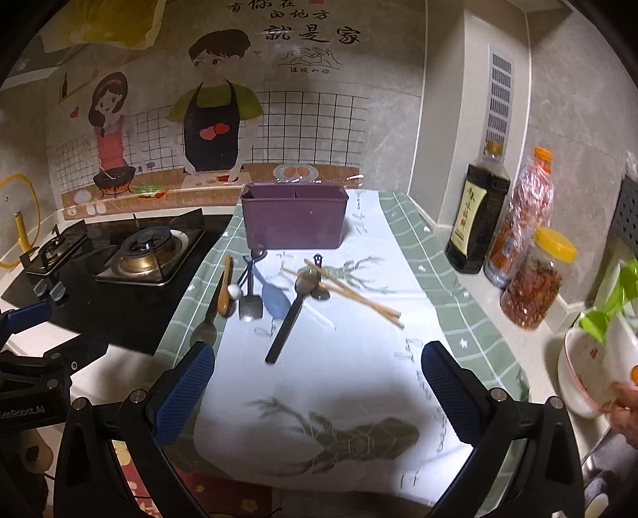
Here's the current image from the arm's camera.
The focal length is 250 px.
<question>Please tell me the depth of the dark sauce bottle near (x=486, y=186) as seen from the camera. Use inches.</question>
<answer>About 13.2 in from the camera.</answer>
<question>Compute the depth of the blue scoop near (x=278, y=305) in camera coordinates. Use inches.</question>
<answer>The camera is 13.1 in from the blue scoop near (x=278, y=305).</answer>
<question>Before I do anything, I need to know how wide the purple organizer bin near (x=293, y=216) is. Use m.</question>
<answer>Something like 0.180 m.</answer>
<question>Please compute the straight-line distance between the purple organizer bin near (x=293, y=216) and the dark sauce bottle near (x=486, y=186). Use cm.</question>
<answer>roughly 35.1 cm</answer>
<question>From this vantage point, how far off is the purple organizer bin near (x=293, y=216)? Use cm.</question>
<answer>Looks like 42.2 cm.</answer>
